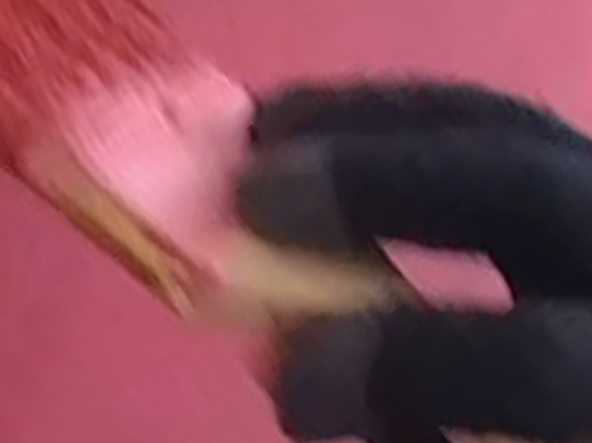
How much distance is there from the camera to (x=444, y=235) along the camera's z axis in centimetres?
18.9

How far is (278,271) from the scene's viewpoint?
0.185m

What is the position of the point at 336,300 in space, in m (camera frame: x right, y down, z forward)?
(0.007, 0.013, 0.185)

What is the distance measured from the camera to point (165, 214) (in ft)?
0.607

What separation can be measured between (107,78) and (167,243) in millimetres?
36

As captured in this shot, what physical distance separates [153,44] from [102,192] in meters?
0.041

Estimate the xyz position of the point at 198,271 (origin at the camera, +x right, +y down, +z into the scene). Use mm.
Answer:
(-15, 8, 182)

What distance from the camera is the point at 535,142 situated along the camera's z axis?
192mm

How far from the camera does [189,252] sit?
0.599 feet

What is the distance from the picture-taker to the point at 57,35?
0.666 feet

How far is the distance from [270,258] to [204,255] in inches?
0.42

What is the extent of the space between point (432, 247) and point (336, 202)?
0.018 m

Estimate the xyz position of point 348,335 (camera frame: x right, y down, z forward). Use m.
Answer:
(0.008, 0.018, 0.177)

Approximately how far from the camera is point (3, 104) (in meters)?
0.189

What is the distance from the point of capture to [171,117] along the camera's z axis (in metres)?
0.203

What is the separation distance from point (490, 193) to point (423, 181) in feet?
0.039

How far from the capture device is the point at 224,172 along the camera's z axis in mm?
198
